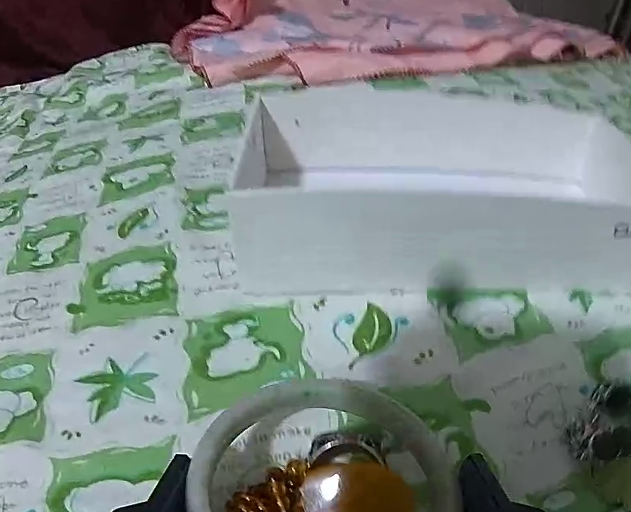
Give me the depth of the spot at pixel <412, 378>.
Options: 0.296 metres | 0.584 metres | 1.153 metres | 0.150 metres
0.150 metres
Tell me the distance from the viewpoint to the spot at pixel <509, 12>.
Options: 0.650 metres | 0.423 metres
0.650 metres
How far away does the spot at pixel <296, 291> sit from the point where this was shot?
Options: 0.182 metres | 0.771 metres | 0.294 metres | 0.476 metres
0.182 metres
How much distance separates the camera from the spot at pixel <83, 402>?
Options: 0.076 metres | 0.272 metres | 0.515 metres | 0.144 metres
0.144 metres
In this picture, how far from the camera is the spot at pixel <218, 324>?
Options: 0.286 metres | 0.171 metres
0.171 metres
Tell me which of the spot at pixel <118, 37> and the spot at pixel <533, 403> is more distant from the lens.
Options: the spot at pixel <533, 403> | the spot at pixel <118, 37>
the spot at pixel <118, 37>
